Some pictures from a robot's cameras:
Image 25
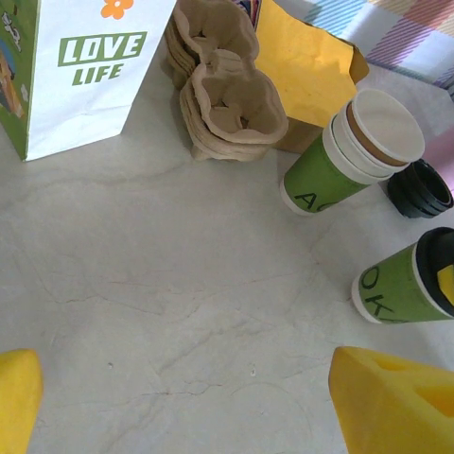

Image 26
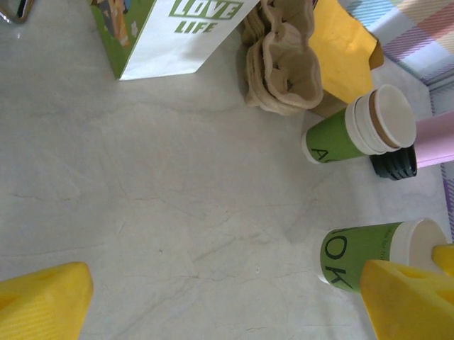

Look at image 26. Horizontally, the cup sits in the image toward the right.
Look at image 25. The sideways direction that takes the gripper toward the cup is right.
